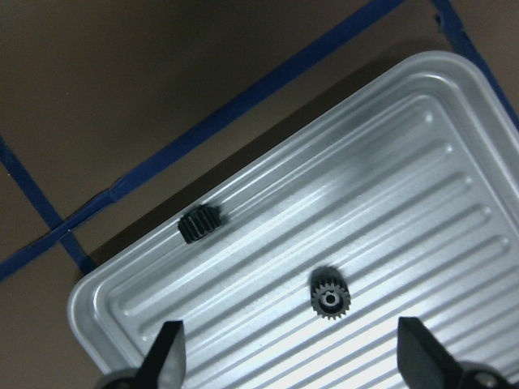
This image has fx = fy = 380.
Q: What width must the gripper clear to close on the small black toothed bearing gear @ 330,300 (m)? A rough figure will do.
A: 0.02 m, roughly.
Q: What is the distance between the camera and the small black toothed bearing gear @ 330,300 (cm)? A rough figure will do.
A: I'd estimate 21 cm.
